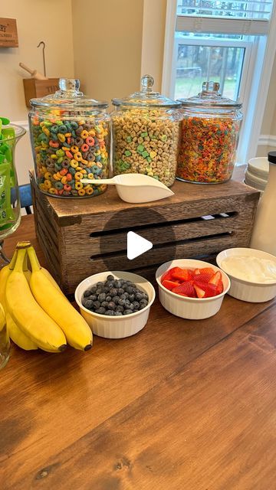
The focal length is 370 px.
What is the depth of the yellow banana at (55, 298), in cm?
66.8
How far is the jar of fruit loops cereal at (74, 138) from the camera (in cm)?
77.1
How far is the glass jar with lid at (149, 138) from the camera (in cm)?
82.9
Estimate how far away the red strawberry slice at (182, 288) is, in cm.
75.2
